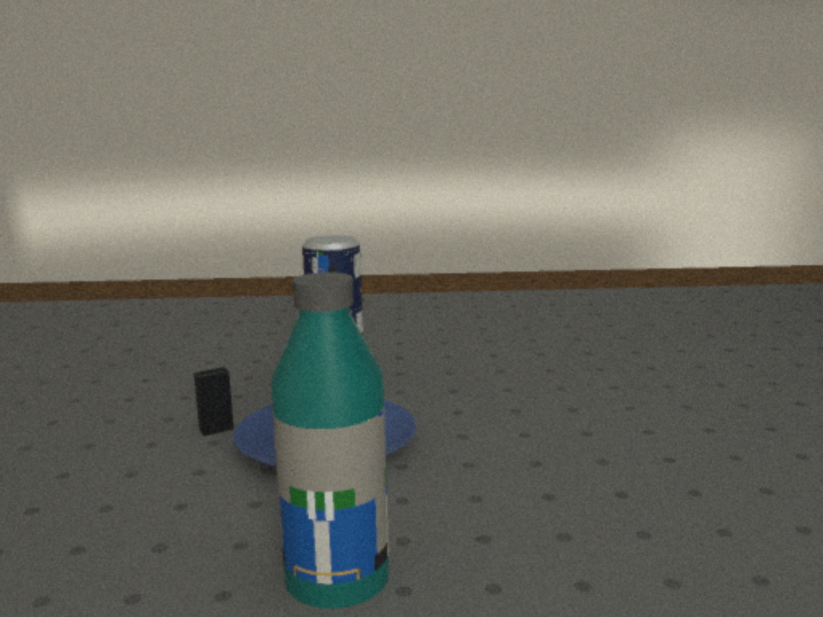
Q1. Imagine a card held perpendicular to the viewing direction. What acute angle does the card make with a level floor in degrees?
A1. 75

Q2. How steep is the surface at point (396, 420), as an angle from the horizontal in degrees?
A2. 25

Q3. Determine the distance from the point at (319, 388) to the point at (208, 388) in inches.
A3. 10

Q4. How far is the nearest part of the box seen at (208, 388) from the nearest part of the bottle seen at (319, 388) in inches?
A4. 8

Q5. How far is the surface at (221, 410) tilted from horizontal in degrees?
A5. 90

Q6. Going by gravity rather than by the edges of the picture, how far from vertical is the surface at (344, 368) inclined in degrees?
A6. 26

